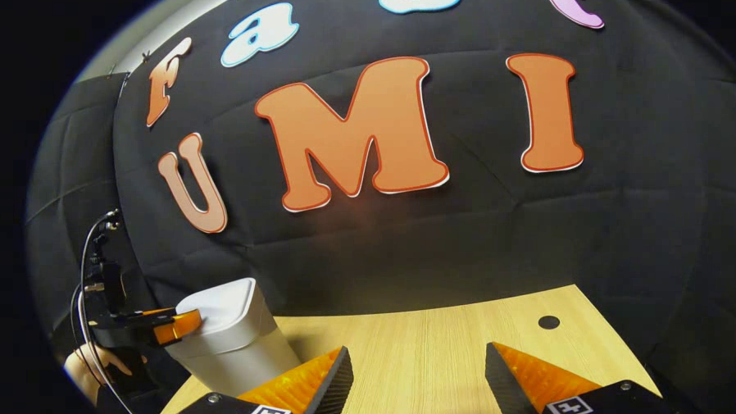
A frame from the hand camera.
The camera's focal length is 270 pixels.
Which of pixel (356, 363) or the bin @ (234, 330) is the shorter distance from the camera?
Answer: the bin @ (234, 330)
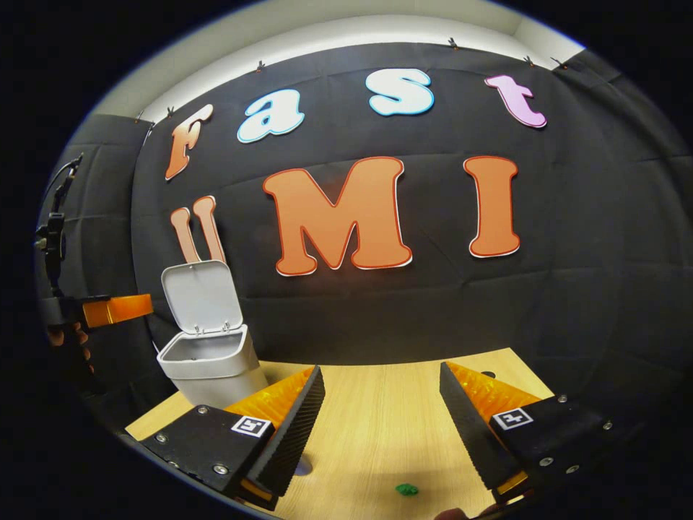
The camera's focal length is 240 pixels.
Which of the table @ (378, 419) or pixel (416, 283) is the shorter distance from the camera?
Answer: the table @ (378, 419)
